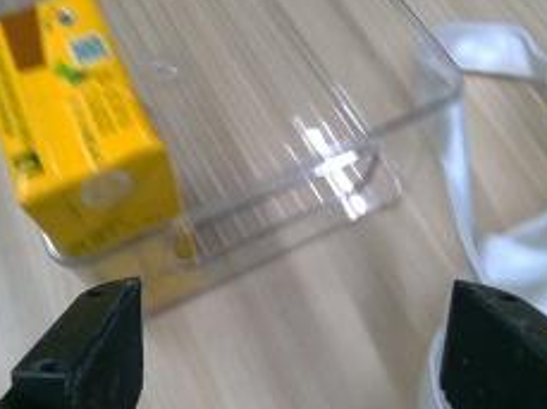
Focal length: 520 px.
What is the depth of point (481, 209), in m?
0.251
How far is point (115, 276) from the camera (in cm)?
18.0
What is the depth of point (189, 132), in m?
0.271
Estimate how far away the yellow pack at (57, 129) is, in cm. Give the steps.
Actual span ≈ 3.6 cm
Edges: (4, 149), (137, 101)
Apparent span = sqrt((137 - 4)^2 + (149 - 101)^2) = 141 px
Depth = focal length * actual span / apparent span = 520 * 3.6 / 141 = 13.3 cm
